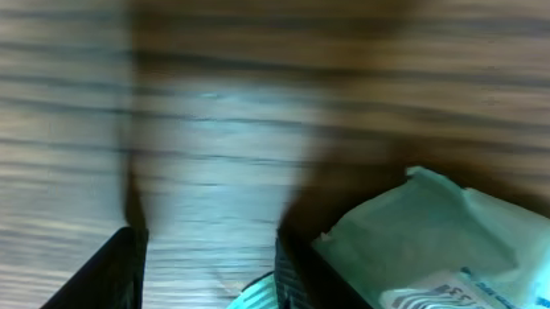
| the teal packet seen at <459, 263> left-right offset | right 1.9 in |
